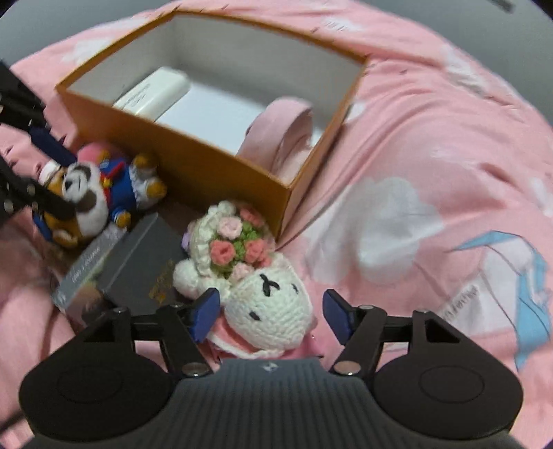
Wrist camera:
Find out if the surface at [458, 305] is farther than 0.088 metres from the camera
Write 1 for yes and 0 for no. 1
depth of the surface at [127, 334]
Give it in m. That's 0.066 metres.
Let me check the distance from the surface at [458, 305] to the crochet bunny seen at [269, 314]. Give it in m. Approximately 0.127 metres.
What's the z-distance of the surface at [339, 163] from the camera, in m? Around 0.271 metres.
